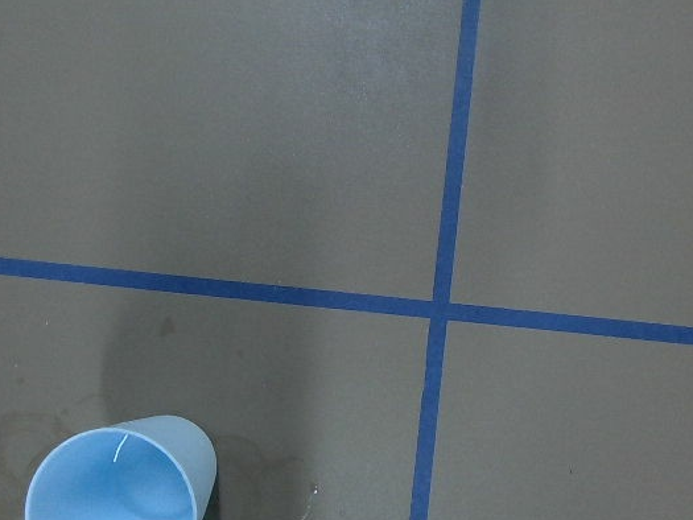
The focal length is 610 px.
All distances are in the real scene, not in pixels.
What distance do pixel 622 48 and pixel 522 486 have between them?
25.7cm

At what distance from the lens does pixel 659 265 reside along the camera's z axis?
1.135 feet

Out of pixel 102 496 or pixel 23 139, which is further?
pixel 23 139

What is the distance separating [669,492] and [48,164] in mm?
403

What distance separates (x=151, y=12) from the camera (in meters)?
0.359

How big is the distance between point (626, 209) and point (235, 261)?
8.87 inches

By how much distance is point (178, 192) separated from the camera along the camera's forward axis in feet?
1.160

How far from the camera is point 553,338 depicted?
1.132ft

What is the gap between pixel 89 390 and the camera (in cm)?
34.9

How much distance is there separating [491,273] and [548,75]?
4.66 inches

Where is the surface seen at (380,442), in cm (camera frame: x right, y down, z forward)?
(2.0, 10.4, 34.4)

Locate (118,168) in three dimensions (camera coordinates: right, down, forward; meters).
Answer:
(-0.132, -0.053, 0.355)

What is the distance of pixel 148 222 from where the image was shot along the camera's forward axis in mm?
353

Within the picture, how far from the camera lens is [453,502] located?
341 mm

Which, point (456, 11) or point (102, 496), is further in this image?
point (456, 11)

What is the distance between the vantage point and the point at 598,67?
35.3cm

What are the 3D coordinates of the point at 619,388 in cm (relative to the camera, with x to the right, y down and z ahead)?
(15.5, 7.3, 34.3)

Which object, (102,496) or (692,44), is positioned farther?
(692,44)

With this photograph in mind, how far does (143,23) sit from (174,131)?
0.218 ft

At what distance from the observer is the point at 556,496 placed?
34.0cm

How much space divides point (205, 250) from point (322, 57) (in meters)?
0.130
